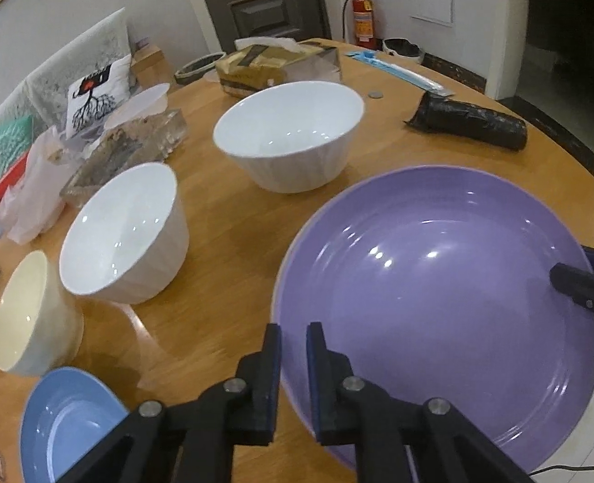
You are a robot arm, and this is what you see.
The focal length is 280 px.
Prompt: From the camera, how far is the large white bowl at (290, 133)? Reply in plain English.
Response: 255 mm, roughly.

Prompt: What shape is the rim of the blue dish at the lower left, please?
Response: The rim of the blue dish is round.

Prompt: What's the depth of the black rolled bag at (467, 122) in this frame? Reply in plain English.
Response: Estimated at 224 mm.

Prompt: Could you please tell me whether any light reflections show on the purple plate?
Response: Yes, several bright spots of light are reflected on its glossy surface.

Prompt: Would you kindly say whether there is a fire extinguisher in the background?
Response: Yes, a red fire extinguisher is standing near the wall in the background.

